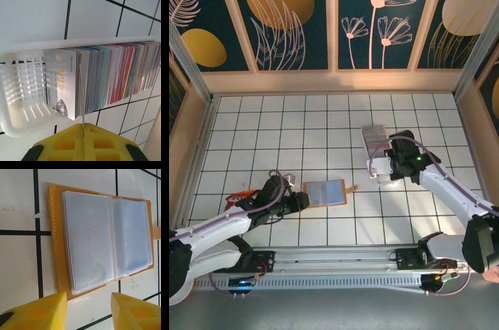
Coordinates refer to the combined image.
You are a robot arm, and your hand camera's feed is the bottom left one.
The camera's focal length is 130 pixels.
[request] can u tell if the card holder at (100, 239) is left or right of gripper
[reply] I'm going with right.
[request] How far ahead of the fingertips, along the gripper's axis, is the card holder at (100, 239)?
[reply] It's 64 millimetres.
